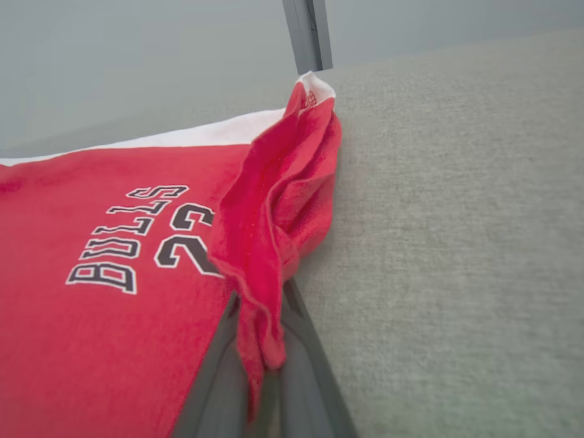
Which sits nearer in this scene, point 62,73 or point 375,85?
point 375,85

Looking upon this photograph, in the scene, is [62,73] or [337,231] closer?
[337,231]

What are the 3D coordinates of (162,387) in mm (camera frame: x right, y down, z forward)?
(-35, 46, 74)

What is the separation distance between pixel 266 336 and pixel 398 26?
1.893 ft

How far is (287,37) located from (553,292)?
1.898 ft

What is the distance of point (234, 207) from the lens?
0.114m

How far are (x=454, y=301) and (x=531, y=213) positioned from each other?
1.72 inches

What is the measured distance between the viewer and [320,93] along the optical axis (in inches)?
6.47

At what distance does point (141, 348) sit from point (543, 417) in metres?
0.101

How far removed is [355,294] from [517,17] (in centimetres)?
58.2

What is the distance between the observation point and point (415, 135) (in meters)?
0.152

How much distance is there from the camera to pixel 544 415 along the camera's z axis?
67mm

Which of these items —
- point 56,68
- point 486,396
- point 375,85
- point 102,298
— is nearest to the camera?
point 486,396

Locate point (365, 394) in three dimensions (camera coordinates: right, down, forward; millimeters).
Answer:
(19, 45, 76)

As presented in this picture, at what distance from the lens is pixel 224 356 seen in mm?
64

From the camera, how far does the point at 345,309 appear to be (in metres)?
0.093

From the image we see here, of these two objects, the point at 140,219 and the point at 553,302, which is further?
the point at 140,219

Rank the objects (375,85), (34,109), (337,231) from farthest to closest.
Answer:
(34,109)
(375,85)
(337,231)

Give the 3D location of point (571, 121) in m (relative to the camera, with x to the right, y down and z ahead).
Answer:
(0.116, -0.041, 0.137)

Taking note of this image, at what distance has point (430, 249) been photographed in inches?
4.04

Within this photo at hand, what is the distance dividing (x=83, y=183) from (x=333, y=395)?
0.550ft

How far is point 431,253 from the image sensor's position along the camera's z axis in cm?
10.1

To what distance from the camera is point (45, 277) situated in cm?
10.4
